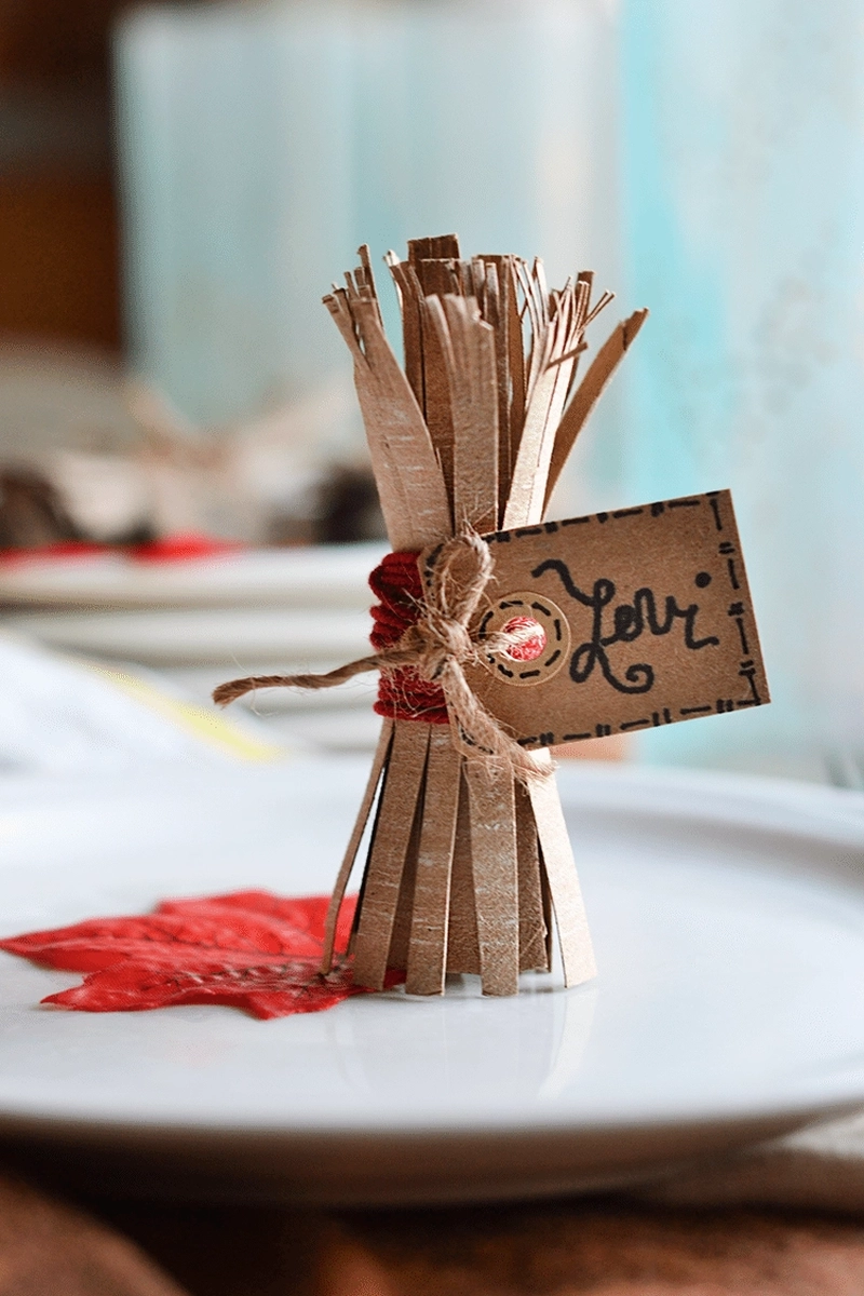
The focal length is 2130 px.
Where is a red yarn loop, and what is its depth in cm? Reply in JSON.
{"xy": [390, 631], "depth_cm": 31.0}
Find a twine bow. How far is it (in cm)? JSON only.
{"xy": [435, 655], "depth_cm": 30.0}
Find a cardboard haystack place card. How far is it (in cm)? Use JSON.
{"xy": [507, 618], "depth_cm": 30.5}
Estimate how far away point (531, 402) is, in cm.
30.2
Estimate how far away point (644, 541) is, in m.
0.303
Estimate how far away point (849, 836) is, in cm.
37.0
